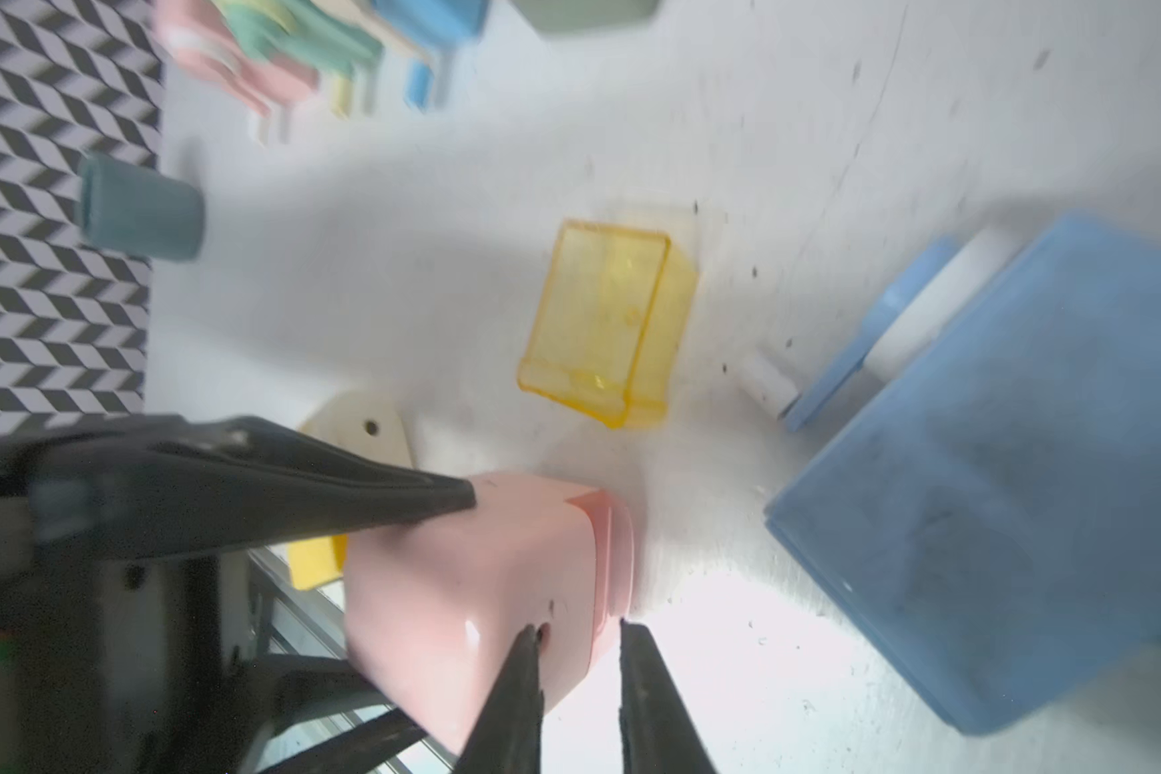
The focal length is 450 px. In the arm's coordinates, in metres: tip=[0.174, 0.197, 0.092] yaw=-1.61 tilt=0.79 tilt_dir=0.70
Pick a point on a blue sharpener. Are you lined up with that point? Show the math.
Blue sharpener: at (989, 492)
Going straight down, the gripper lands at: (678, 559)
Gap right in the picture ≈ 0.072 m
Gap up in the picture ≈ 0.033 m
Picture right, in the arm's axes = (cos(yaw), sin(yaw)) = (cos(-1.61), sin(-1.61)) = (-0.039, -0.999)
Picture up, in the arm's axes = (-sin(yaw), cos(yaw)) = (0.999, -0.039)
Move = gap right × picture right + gap up × picture up = 0.072 × (-0.039, -0.999) + 0.033 × (0.999, -0.039) = (0.030, -0.073) m
New position = tip + move = (0.174, 0.197) + (0.030, -0.073) = (0.204, 0.124) m
Distance to move = √(0.030² + (-0.073)²) = 0.079 m
Lined up (within 0.02 m)? 0.079 ≥ 0.02, so no
